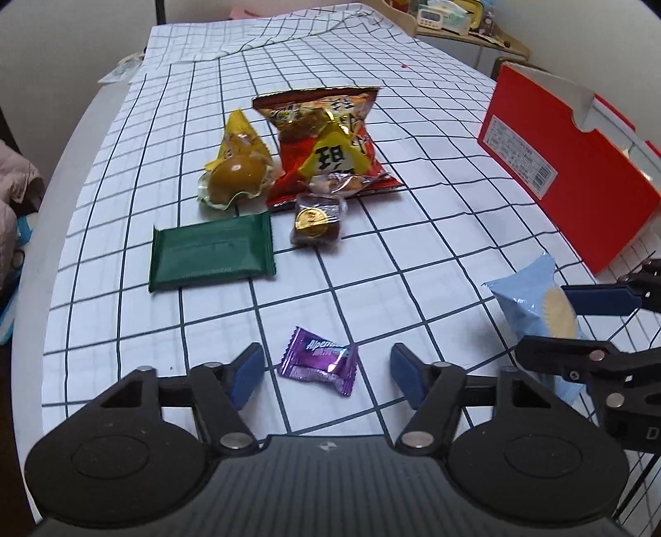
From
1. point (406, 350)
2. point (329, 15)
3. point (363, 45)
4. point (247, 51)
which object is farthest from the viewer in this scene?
point (329, 15)

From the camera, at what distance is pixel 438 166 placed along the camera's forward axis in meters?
0.28

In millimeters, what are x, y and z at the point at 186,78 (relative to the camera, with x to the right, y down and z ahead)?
(-239, -333, 406)

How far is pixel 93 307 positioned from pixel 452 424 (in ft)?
0.73

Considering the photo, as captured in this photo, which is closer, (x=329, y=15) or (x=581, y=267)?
(x=581, y=267)

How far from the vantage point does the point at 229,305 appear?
0.18 meters

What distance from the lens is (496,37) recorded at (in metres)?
0.78

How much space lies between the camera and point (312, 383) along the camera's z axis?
0.16 meters

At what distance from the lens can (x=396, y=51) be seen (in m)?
0.52

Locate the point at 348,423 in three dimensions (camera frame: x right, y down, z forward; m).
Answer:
(0.011, 0.077, 0.147)

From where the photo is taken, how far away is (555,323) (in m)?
0.12

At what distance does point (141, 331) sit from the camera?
0.548ft

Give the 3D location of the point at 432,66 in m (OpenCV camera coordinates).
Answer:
(0.208, -0.412, 0.482)

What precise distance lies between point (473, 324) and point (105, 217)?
0.31 metres

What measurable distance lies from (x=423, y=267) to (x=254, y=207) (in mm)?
132

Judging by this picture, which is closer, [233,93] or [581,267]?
[581,267]

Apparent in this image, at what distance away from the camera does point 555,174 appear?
8.85 inches

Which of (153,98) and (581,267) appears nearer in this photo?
(581,267)

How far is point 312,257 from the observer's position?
0.20 metres

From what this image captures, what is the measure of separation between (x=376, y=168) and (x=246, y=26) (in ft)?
2.30

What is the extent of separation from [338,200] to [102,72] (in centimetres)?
98.7

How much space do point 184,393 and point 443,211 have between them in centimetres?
22.6

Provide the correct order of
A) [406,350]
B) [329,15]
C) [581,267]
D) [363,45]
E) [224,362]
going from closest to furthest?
1. [406,350]
2. [224,362]
3. [581,267]
4. [363,45]
5. [329,15]
